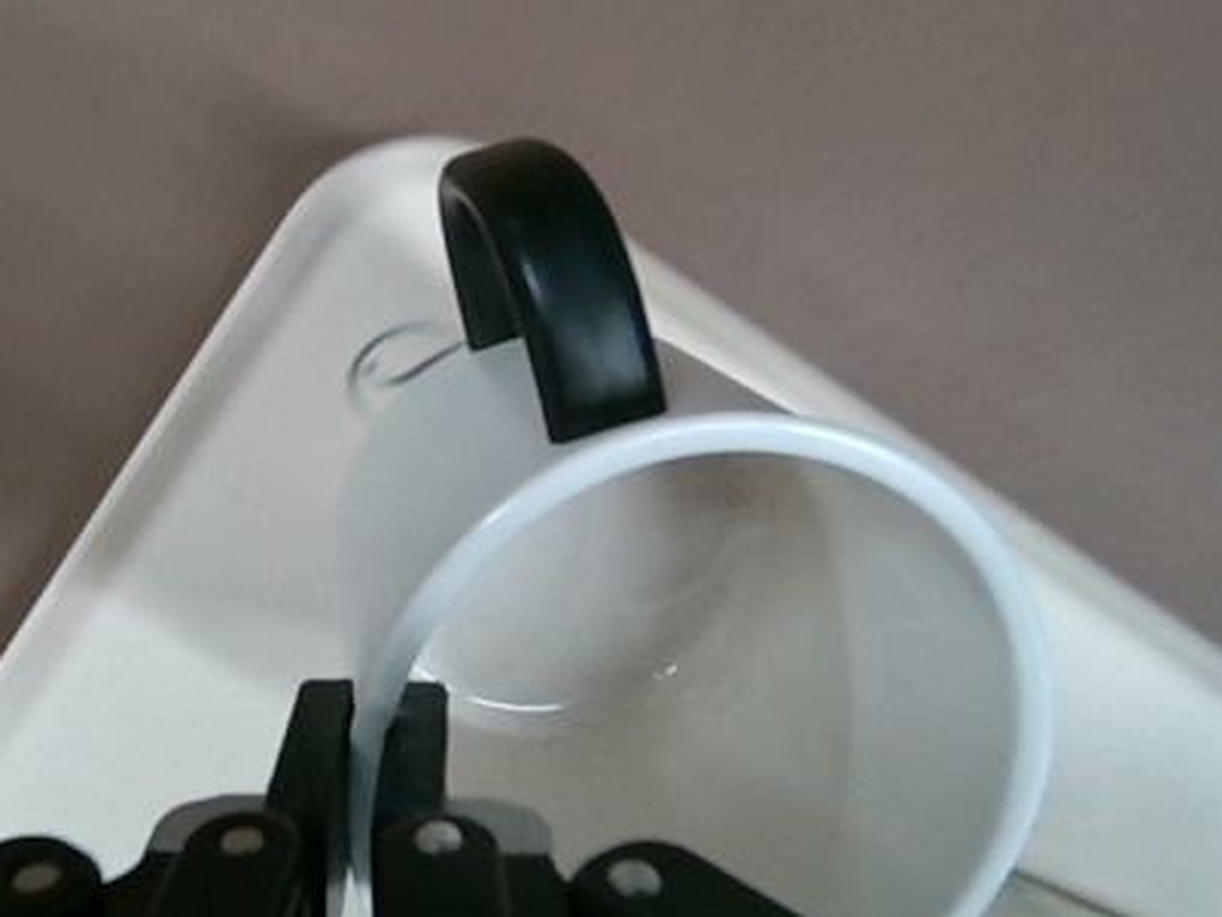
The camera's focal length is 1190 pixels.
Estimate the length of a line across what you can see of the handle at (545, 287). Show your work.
True size ≈ 4.0 cm
Endpoints: (508, 145), (585, 436)
Apparent size = √((585 - 508)² + (436 - 145)²) = 301 px
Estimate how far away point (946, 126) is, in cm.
26.7
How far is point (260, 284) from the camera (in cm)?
25.0
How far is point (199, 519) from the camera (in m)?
0.262
